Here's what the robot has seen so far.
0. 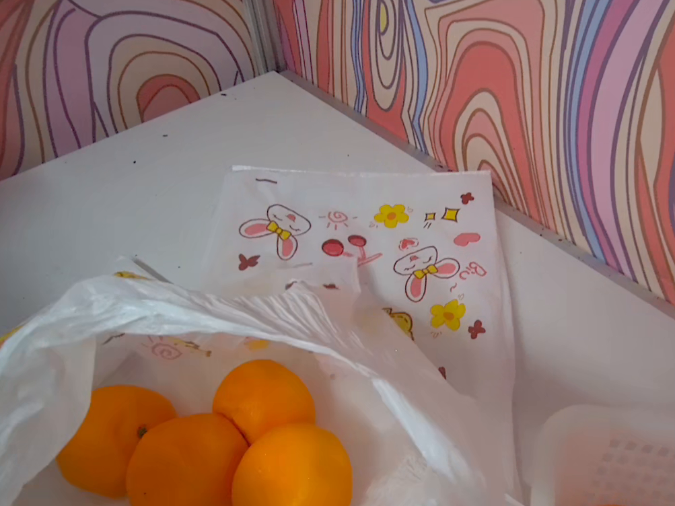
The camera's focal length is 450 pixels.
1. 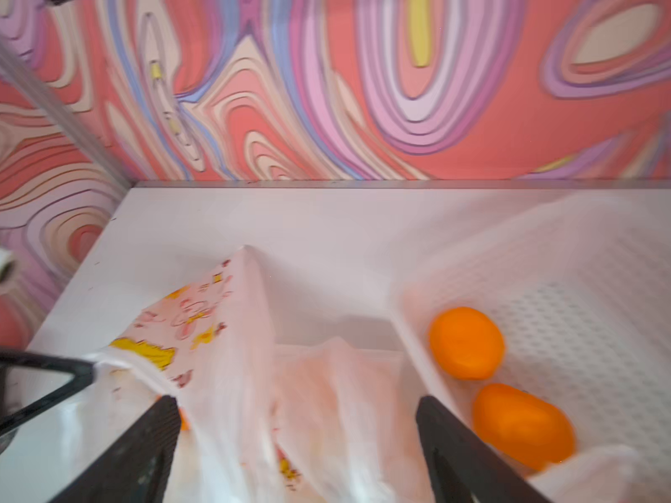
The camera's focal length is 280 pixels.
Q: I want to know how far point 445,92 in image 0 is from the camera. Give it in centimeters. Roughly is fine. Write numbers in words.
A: sixty-one centimetres
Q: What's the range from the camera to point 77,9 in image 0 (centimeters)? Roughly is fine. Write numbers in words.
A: seventy-two centimetres
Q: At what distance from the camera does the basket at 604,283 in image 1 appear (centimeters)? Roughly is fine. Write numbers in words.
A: thirty-six centimetres
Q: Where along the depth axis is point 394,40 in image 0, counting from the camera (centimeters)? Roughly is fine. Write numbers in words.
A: sixty-five centimetres
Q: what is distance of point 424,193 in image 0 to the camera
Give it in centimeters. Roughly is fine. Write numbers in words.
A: fifty-seven centimetres
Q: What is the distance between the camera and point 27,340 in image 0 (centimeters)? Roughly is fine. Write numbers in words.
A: eighteen centimetres
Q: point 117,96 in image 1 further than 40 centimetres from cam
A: yep
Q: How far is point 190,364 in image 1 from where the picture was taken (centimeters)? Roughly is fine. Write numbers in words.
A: twenty-seven centimetres
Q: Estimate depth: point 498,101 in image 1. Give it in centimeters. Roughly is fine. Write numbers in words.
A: forty-four centimetres
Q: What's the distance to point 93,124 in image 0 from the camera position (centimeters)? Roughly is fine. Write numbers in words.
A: seventy-nine centimetres
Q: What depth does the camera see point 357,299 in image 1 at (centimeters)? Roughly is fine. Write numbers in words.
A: forty-three centimetres
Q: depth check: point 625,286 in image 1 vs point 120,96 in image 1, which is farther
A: point 120,96 in image 1
